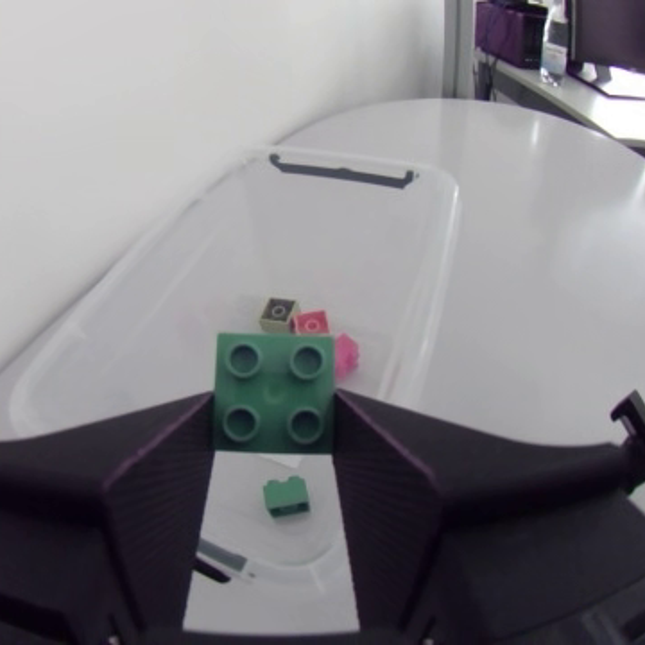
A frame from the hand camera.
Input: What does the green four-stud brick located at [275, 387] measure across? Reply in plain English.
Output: Around 3 centimeters across.
